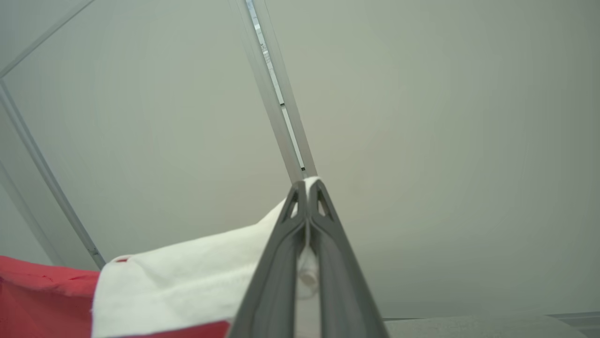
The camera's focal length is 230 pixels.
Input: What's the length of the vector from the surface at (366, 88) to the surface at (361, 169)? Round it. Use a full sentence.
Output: In the real scene, the surface at (366, 88) and the surface at (361, 169) are separated by 20 centimetres, point to point.
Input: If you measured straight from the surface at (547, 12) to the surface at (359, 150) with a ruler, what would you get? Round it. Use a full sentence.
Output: A straight line from the surface at (547, 12) to the surface at (359, 150) would be 44 centimetres long.
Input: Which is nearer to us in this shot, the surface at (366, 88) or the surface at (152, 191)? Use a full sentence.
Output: Between the surface at (366, 88) and the surface at (152, 191), the one that comes first in depth is the surface at (366, 88).
